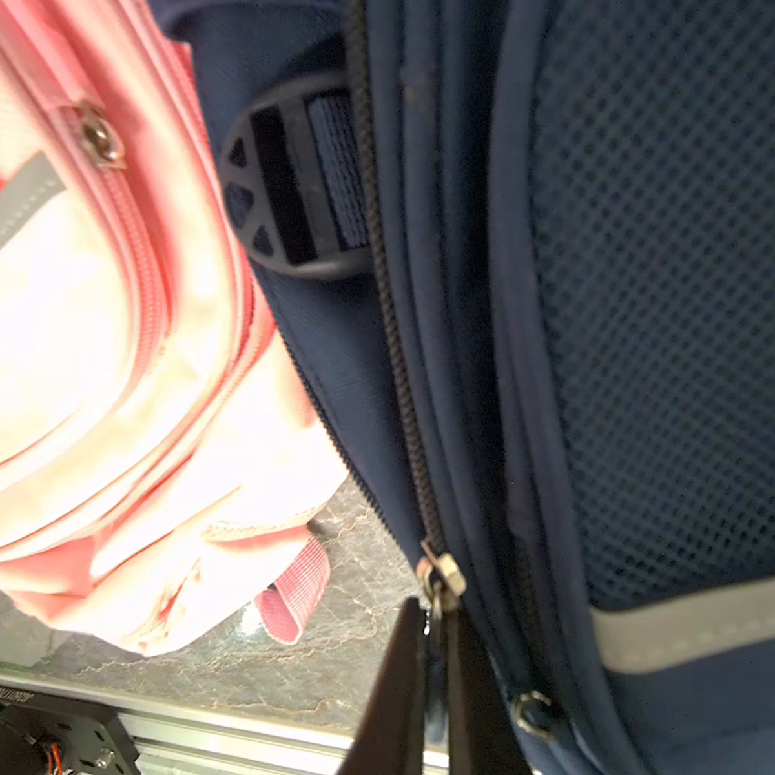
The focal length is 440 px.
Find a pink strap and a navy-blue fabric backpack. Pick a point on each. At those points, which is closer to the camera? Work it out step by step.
Pink strap: pixel (288, 604), depth: about 19.3 cm
Navy-blue fabric backpack: pixel (735, 179), depth: about 5.7 cm
Depths: 5.7 < 19.3
Answer: navy-blue fabric backpack
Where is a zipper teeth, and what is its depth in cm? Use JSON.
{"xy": [395, 356], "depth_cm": 8.2}
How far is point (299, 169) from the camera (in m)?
0.084
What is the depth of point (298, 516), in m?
0.175
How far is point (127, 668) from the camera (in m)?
0.298
